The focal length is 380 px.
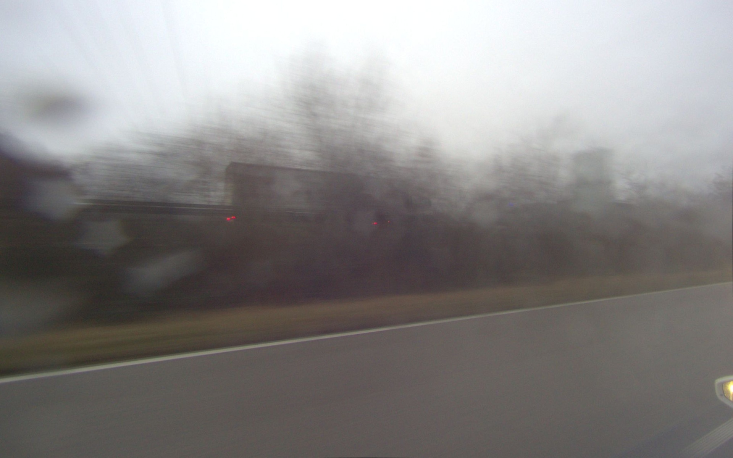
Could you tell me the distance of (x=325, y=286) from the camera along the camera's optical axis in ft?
36.3

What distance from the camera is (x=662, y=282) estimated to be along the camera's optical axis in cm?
1178

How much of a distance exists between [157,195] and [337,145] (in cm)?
500

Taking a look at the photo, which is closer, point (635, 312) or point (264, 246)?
point (635, 312)

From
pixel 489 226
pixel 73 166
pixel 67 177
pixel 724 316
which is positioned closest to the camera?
pixel 724 316

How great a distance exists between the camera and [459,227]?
14.0m

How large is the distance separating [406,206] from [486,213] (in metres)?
3.18

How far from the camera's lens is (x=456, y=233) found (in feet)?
45.4

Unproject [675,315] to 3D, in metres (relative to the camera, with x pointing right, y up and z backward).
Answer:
(5.90, -1.54, -7.23)

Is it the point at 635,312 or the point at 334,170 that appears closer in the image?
the point at 635,312

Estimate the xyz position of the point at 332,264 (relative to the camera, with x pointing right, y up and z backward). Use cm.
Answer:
(-104, -89, -1064)

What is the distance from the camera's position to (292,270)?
9.89 m

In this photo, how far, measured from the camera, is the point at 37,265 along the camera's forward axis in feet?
25.4

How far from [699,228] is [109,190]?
30678 millimetres

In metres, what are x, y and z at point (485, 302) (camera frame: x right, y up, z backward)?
(2.41, -1.41, -7.77)

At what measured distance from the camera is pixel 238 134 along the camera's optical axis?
965cm

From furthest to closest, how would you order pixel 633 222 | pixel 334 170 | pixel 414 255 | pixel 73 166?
pixel 633 222, pixel 414 255, pixel 334 170, pixel 73 166

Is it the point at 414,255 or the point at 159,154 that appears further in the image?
the point at 414,255

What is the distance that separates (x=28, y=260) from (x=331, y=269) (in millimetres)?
6515

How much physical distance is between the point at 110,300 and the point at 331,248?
558 centimetres

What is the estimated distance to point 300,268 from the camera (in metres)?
10.00

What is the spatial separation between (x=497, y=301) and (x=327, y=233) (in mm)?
5286

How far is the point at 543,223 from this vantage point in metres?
14.7
